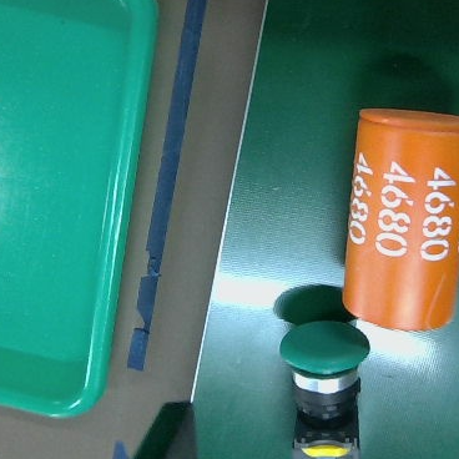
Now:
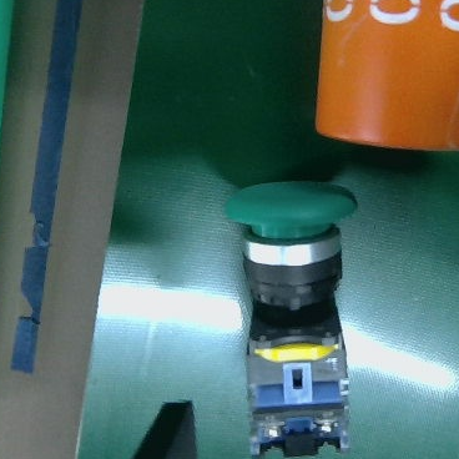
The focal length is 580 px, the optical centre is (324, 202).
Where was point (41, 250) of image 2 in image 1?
[153, 279]
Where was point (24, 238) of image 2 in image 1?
[140, 269]
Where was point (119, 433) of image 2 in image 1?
[215, 421]
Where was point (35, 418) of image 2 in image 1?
[143, 405]
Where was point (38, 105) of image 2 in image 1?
[155, 172]
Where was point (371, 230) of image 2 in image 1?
hidden
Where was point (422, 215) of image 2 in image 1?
hidden
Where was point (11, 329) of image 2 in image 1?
[129, 337]
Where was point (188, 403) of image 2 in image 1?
on the gripper
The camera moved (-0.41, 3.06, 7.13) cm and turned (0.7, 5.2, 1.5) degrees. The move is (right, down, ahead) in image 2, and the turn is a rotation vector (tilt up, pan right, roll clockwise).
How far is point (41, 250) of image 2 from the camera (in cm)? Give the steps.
Match in image 1: (153, 279)
Lens distortion: small
With the camera's turn undone = (153, 279) rotated by (-0.7, -5.2, -1.5) degrees = (96, 294)
Parallax in x = 96 - 41 = 55 px
Pixels from centre = 96 - 324 = -228 px
Depth = (focal length × move right - pixels from centre × move ahead) / parallax = (580 × (-0.41) - (-228) × 7.13) / 55 = (-237.8 - (-1625.64)) / 55 = 1387.84 / 55 = 25.2 cm
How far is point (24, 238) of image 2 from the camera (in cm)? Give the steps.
Match in image 1: (140, 269)
Lens distortion: small
With the camera's turn undone = (140, 269) rotated by (-0.7, -5.2, -1.5) degrees = (82, 284)
Parallax in x = 82 - 24 = 58 px
Pixels from centre = 82 - 324 = -242 px
Depth = (focal length × move right - pixels from centre × move ahead) / parallax = (580 × (-0.41) - (-242) × 7.13) / 58 = (-237.8 - (-1725.46)) / 58 = 1487.66 / 58 = 25.6 cm
